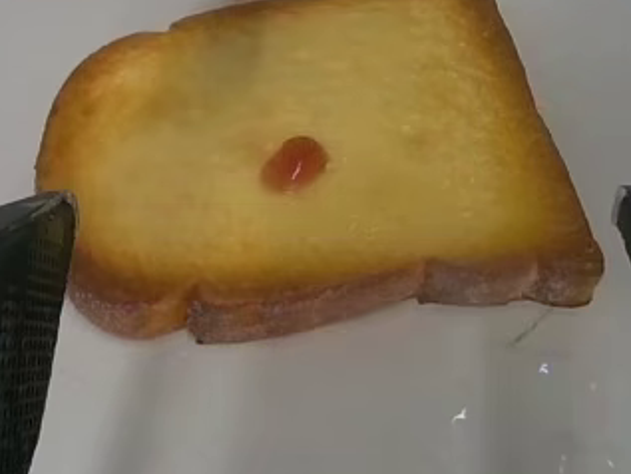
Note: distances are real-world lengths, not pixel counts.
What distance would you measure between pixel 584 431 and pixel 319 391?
60mm

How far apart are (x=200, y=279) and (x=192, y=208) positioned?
2.1cm

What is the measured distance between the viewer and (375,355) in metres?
0.198

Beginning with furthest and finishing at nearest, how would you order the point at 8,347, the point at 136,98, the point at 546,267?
the point at 136,98 > the point at 546,267 > the point at 8,347

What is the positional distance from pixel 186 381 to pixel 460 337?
0.068 m

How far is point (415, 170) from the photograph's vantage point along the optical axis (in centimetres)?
19.7

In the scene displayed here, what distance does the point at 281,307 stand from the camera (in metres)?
0.187

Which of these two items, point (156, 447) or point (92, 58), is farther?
point (92, 58)

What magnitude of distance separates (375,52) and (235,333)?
8.8 cm

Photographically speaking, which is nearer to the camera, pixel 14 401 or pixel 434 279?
pixel 14 401

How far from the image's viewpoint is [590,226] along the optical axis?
0.190 m

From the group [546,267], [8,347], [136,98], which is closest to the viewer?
[8,347]

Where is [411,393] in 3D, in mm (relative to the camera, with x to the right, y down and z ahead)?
(22, 36, 191)

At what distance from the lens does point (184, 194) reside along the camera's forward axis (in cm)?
20.1

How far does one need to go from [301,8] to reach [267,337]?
0.333 feet

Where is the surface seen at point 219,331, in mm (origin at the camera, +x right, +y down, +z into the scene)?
(-23, 22, 194)

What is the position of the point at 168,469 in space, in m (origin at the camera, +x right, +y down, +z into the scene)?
(-0.034, 0.053, 0.187)

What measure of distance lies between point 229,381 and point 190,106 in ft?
0.248

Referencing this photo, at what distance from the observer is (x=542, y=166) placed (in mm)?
195

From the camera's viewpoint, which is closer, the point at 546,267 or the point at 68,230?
the point at 68,230

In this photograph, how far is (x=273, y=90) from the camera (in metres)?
0.218

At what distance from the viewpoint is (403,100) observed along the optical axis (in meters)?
0.211

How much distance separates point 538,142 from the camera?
20.0cm
